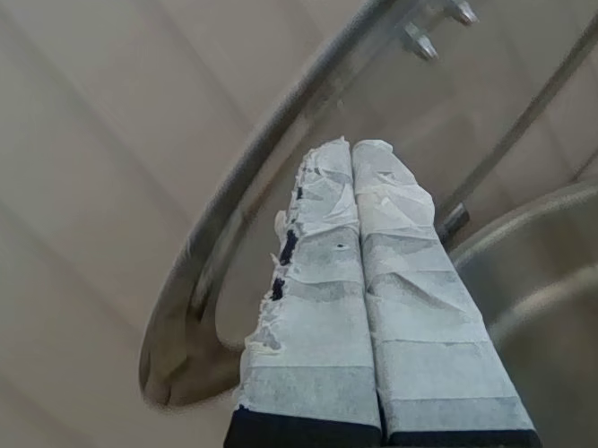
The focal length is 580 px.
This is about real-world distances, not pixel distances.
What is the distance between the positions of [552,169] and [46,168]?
1.389ft

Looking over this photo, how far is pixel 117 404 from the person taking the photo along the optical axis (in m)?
0.397

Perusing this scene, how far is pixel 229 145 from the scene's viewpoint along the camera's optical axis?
0.392m

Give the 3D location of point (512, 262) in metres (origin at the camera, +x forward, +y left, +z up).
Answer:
(0.405, -0.148, -0.027)

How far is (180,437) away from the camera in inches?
16.79

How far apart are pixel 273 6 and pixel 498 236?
217 millimetres

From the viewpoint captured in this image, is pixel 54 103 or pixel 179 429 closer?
pixel 54 103

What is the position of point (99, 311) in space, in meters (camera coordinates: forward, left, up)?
(0.377, 0.128, -0.056)

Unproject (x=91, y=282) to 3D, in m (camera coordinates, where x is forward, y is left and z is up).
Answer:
(0.370, 0.131, -0.037)

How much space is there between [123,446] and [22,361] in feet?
0.313

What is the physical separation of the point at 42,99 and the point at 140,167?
6.9 centimetres

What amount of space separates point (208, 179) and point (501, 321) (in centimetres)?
22.4

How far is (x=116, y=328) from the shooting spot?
0.385 m

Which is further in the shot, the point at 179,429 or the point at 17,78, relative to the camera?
the point at 179,429

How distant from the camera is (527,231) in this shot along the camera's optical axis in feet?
1.325

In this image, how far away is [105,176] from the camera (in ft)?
1.176

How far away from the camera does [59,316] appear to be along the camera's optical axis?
14.41 inches

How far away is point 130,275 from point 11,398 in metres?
0.102

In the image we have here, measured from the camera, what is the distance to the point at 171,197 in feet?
1.252

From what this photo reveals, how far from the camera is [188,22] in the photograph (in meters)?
0.359
